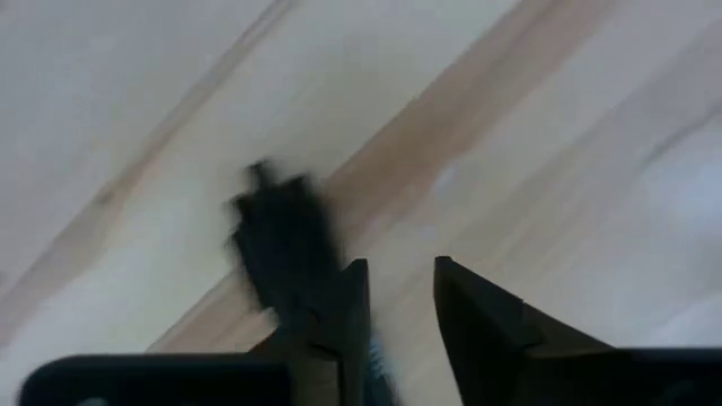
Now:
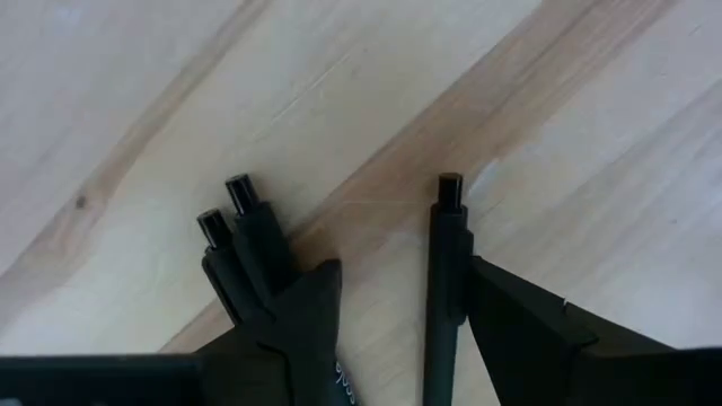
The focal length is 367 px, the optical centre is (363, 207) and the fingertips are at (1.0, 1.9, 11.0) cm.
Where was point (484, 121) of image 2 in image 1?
[450, 120]
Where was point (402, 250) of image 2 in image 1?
[384, 234]
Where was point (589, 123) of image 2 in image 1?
[530, 127]
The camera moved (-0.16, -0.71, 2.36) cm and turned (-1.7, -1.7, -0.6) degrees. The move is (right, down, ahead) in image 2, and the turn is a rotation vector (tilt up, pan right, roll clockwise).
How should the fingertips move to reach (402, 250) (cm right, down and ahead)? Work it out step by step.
Match in image 1: (384, 234)
Lens distortion: small
With the camera's turn undone = (384, 234) rotated by (1.7, 1.7, 0.6) degrees = (395, 223)
Disparity in y = 223 - 250 = -27 px
Pixels from centre = 223 - 207 = 16 px
Depth = (focal length * move down - pixels from centre * move ahead) / disparity = (367 * (-0.71) - 16 * 2.36) / (-27) = (-260.57 - 37.76) / (-27) = -298.33 / (-27) = 11.0 cm
Right of the camera = (x - centre x) * depth / focal length = (402 - 363) * 11.0 / 367 = 1.2 cm
Down from the camera = (y - centre y) * depth / focal length = (250 - 207) * 11.0 / 367 = 1.3 cm
Offset = (right, down, depth) - fingertips = (1.2, 1.3, 11.0) - (1.0, 1.9, 11.0) = (0.2, -0.6, 0.0) cm
Between the fingers? yes
